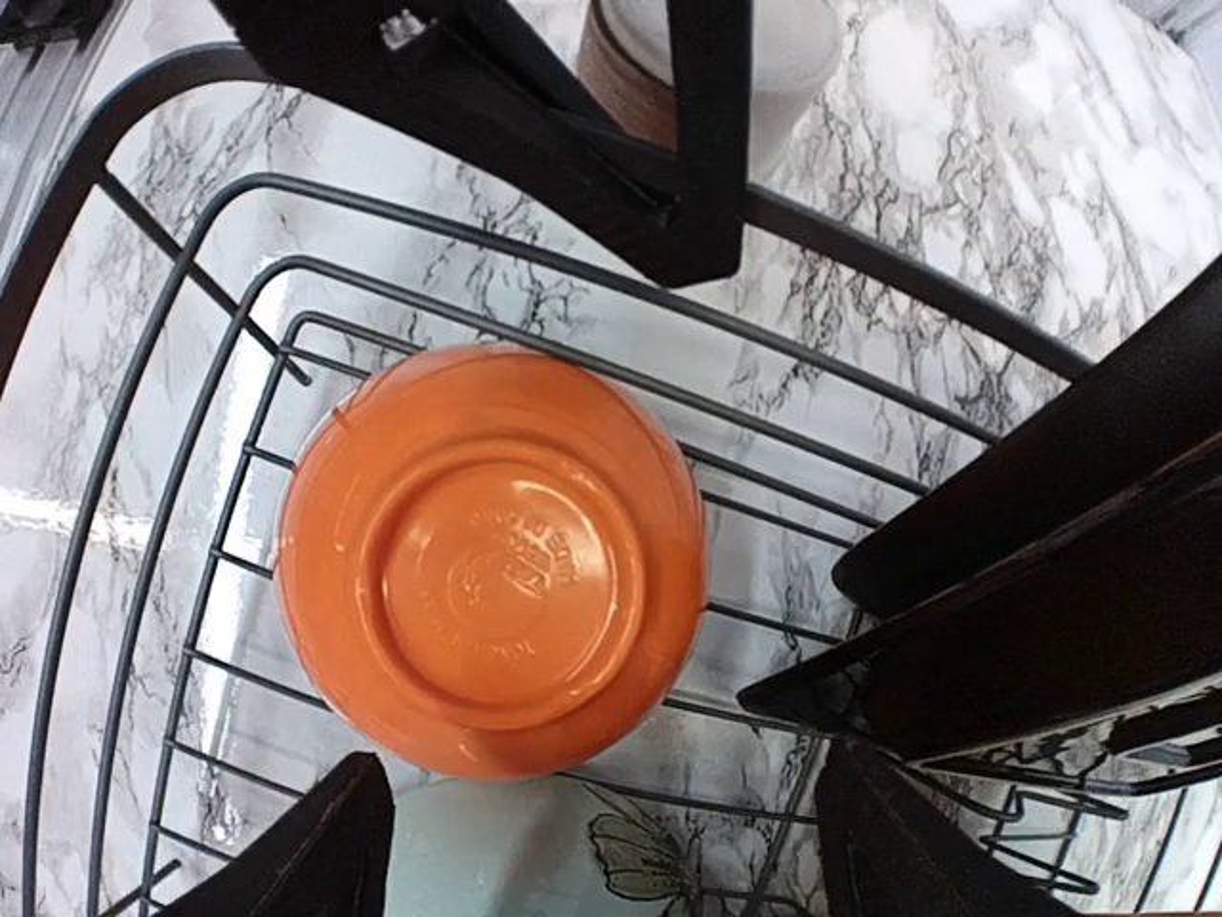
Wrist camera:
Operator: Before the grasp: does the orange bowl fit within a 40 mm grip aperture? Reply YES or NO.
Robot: NO
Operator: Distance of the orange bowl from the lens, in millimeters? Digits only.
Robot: 119
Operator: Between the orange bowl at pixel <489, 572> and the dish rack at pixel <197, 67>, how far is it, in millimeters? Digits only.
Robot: 103
